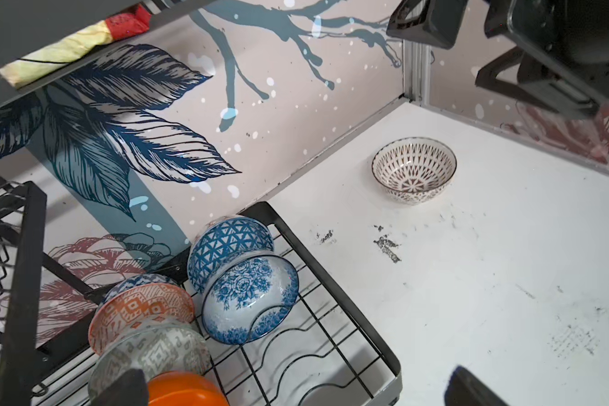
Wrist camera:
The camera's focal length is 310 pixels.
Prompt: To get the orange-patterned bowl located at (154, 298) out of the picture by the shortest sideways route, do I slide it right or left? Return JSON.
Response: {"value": "left"}

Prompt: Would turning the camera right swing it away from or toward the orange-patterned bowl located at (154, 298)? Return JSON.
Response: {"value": "away from"}

